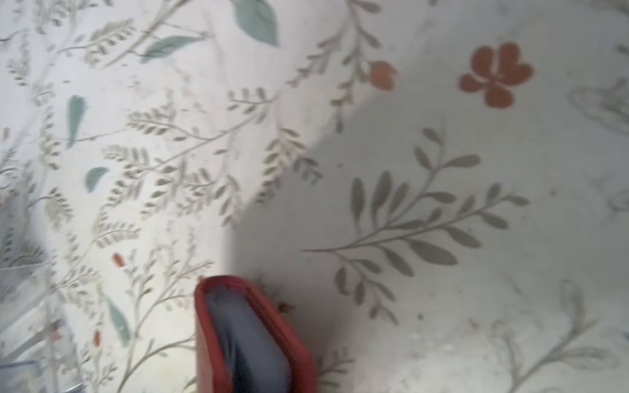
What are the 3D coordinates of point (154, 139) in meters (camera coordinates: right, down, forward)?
(-0.081, -0.027, 0.178)

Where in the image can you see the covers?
[298,373]

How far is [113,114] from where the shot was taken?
189 mm

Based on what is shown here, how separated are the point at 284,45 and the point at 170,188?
80mm

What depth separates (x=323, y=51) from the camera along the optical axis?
145 millimetres

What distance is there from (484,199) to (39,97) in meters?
0.256

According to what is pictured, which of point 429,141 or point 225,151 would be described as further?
point 225,151

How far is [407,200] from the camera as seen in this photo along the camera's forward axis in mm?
134

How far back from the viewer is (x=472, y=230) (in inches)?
4.99

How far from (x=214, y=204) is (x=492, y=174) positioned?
0.102m

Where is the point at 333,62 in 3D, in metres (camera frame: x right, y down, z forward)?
(0.005, -0.045, 0.144)

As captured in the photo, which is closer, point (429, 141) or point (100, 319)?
point (429, 141)

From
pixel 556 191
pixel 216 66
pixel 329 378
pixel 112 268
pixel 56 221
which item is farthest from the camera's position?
pixel 56 221

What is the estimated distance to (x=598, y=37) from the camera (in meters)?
0.118

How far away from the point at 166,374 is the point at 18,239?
16.1 cm

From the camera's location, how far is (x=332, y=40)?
0.144m

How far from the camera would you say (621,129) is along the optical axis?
11.6 cm

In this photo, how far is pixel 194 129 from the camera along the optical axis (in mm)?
168
